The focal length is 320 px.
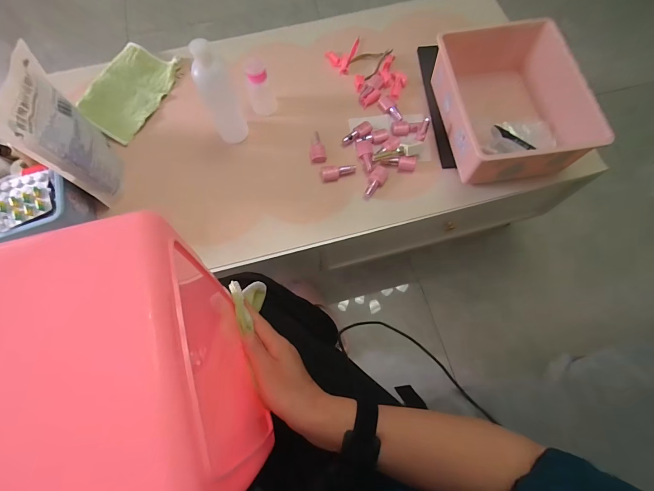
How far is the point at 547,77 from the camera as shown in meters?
0.662

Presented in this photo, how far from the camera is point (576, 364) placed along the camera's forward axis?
0.520 metres

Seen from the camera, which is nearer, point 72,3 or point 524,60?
point 524,60

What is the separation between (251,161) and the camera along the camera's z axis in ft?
2.285

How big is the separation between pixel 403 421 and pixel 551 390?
344 millimetres

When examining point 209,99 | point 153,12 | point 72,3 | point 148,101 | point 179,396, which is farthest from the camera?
point 72,3

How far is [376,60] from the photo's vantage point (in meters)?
0.765

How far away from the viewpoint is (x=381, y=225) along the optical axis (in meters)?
0.622

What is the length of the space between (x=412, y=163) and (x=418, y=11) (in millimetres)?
493

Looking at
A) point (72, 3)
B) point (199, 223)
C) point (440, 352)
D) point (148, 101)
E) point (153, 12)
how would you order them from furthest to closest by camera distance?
point (72, 3) → point (153, 12) → point (440, 352) → point (148, 101) → point (199, 223)

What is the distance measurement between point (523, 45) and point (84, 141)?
90.4 cm

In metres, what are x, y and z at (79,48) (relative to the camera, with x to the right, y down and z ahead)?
(-1.153, -0.919, 1.469)

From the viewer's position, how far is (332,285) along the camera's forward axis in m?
0.971

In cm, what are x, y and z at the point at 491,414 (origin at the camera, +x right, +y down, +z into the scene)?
(25.9, 26.6, 49.6)

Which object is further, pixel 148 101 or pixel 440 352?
pixel 440 352

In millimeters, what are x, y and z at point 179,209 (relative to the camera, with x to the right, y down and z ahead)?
(-312, -75, 662)

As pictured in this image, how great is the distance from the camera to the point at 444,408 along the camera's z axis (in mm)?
528

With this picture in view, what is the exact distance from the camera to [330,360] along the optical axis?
1.498 ft

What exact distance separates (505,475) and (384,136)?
1.963ft

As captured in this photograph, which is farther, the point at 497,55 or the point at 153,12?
the point at 153,12

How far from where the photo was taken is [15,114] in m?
0.462

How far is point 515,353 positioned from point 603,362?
388 mm

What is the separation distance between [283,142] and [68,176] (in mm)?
398
